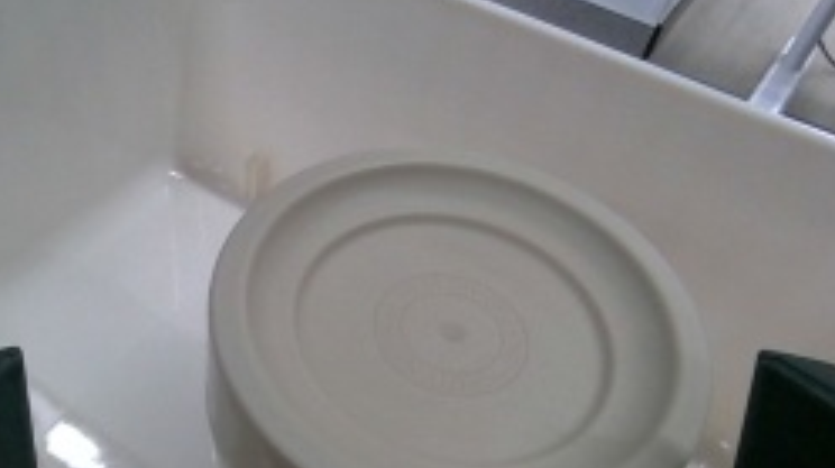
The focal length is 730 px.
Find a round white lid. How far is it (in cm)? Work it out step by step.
Location: (456, 412)
Edge pixels: (213, 372), (705, 372)
Span in pixels = 705 - 213 = 492 px
Physical span ~ 7.3 cm
Distance from the camera = focal length * physical span / span in pixels = 730 * 7.3 / 492 = 10.8 cm
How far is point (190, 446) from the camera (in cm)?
19.8
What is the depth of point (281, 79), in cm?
22.4
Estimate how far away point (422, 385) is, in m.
0.11
